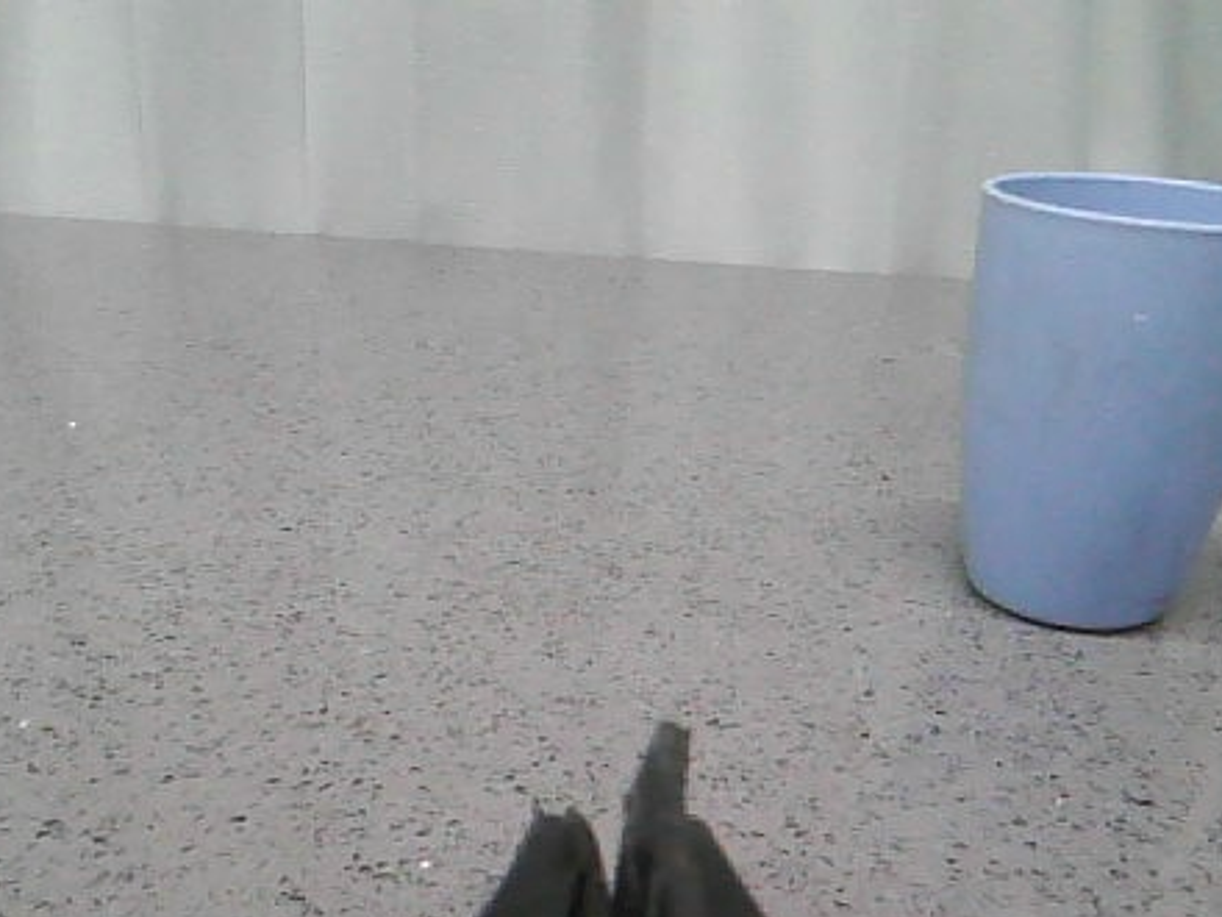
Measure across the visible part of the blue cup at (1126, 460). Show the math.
True size ≈ 12.0 cm
Edges: (1109, 629), (1156, 178)
Size in the image = √((1156 - 1109)² + (629 - 178)²) = 453 px
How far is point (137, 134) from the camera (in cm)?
75.3
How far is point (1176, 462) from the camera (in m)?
0.33
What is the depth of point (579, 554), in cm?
38.8
